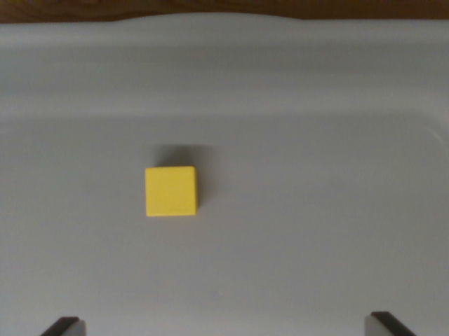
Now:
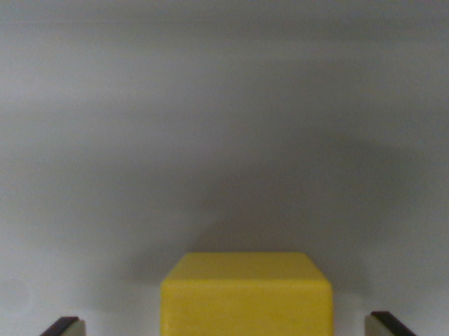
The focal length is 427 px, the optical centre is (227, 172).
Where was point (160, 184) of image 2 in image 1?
[142, 145]
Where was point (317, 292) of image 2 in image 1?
[189, 170]
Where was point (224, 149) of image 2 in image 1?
[165, 132]
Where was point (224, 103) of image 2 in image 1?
[165, 115]
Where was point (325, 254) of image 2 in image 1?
[202, 168]
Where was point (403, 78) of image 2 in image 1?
[226, 106]
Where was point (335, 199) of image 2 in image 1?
[205, 149]
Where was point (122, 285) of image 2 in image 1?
[130, 181]
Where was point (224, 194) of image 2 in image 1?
[166, 148]
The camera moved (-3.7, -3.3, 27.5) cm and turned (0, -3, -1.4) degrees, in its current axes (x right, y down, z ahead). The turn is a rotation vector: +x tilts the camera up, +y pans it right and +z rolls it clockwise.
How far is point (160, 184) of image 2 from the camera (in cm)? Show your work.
In image 1: (142, 145)
Lens distortion: small
Corrected for the turn = (142, 145) rotated by (0, 3, 1.4) degrees = (166, 143)
Shift in y = 143 - 184 = -41 px
Pixels from centre = 143 - 172 = -29 px
Depth = (focal length · move down - pixels from centre · move ahead) / shift = (427 · (-3.3) - (-29) · 27.5) / (-41) = (-1409.1 - (-797.5)) / (-41) = -611.6 / (-41) = 14.9 cm
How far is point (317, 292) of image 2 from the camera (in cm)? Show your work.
In image 1: (189, 170)
Lens distortion: small
Corrected for the turn = (189, 170) rotated by (0, 3, 1.4) degrees = (212, 169)
Shift in y = 169 - 292 = -123 px
Pixels from centre = 169 - 172 = -3 px
Depth = (focal length · move down - pixels from centre · move ahead) / shift = (427 · (-3.3) - (-3) · 27.5) / (-123) = (-1409.1 - (-82.5)) / (-123) = -1326.6 / (-123) = 10.8 cm
